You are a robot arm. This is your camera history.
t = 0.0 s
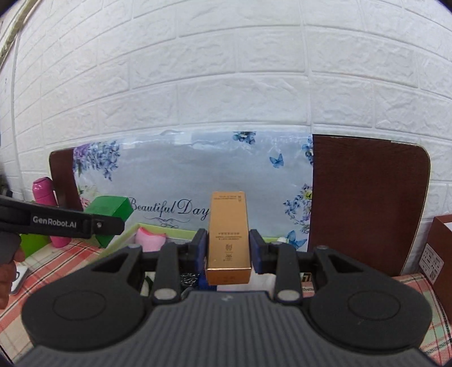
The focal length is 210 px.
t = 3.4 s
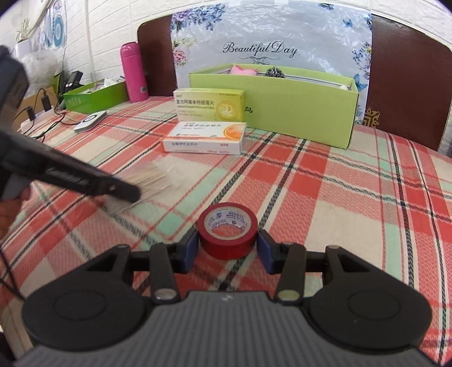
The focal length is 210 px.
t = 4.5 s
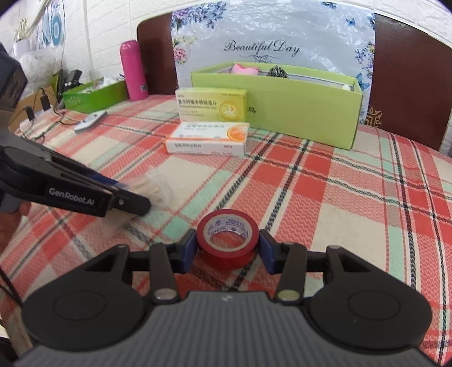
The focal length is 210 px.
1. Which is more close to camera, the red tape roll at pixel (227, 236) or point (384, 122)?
Going with the red tape roll at pixel (227, 236).
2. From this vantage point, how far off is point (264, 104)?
Maybe 30.1 cm.
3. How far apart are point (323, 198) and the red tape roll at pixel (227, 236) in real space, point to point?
11.8 cm
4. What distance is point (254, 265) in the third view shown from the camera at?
It's roughly 15.4 cm from the lens.
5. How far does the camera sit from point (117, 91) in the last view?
Point (117, 91) in the last view sits about 55.3 cm away.
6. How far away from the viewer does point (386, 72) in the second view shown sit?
Roughly 28.0 cm from the viewpoint.
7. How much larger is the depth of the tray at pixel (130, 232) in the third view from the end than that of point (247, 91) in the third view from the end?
7.5 cm more distance.
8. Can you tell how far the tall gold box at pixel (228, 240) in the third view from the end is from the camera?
The tall gold box at pixel (228, 240) in the third view from the end sits about 13.0 cm away.
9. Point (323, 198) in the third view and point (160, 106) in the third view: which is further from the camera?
Farther: point (160, 106) in the third view
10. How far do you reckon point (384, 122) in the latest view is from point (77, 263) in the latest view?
They're about 55.0 cm apart.
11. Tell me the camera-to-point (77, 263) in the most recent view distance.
I'd say 15.2 cm.
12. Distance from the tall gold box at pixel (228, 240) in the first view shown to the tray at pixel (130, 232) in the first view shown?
Roughly 29.9 cm in a straight line.
